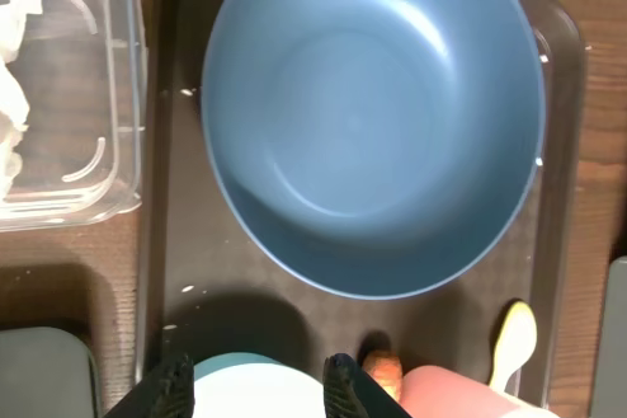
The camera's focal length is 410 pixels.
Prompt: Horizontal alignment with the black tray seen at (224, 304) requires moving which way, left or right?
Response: left

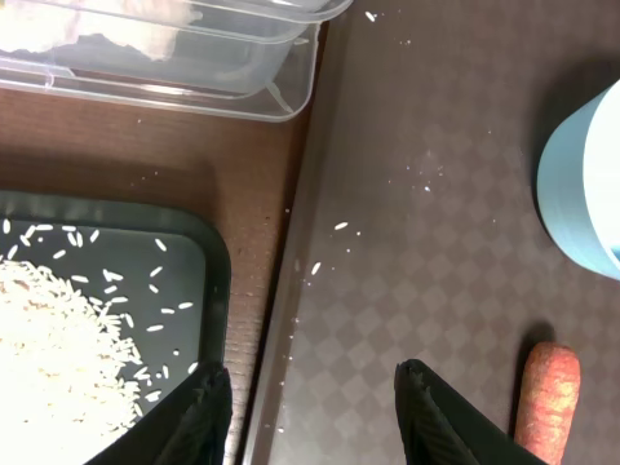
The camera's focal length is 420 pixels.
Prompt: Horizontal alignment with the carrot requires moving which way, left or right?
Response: right

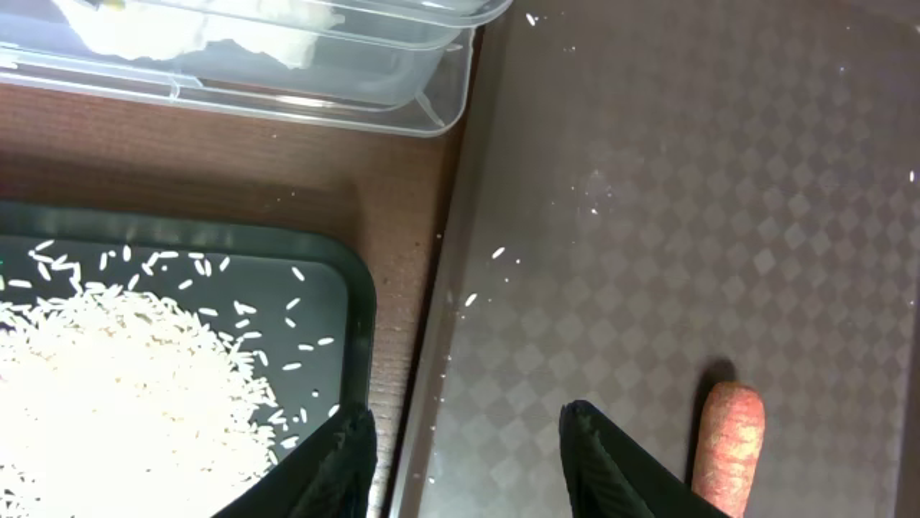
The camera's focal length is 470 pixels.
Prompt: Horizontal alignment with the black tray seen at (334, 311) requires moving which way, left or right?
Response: left

